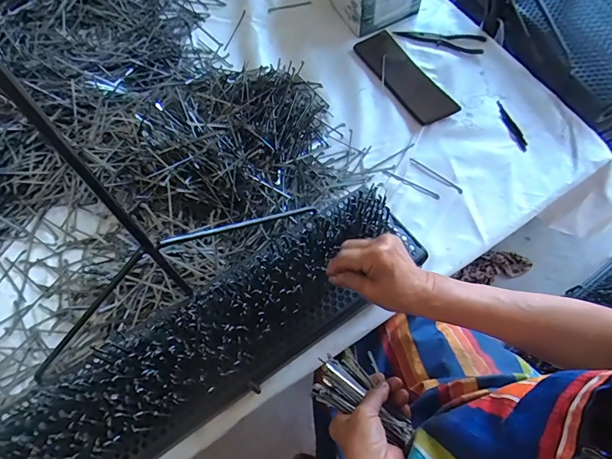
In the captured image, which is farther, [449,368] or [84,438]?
[449,368]

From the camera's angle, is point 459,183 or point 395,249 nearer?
point 395,249

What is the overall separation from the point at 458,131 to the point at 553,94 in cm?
23.1

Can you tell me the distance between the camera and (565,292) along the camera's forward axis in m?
1.17

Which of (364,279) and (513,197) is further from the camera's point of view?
(513,197)

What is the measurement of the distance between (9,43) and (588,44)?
112.1 cm

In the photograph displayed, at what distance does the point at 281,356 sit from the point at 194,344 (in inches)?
4.49

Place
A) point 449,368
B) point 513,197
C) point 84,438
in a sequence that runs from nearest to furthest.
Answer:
point 84,438 → point 449,368 → point 513,197

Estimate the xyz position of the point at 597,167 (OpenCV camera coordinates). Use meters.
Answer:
(0.534, -0.113, 0.721)

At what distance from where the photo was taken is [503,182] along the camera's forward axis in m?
0.71

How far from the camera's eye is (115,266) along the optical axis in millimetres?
586

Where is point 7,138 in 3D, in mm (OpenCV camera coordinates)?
(-524, -160, 691)

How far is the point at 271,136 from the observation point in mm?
651

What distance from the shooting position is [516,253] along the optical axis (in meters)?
1.23

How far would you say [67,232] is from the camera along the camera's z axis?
67.1 centimetres

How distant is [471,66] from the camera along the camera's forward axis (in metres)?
0.83

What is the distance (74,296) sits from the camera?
0.62 m

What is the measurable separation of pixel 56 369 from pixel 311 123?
55.4 centimetres

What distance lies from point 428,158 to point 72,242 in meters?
0.64

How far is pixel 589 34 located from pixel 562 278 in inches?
29.39

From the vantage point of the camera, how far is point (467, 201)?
0.69m

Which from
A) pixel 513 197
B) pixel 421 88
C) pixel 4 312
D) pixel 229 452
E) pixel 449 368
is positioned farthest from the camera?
pixel 229 452

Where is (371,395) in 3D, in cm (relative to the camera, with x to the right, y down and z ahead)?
(7.5, 18.9, 44.7)
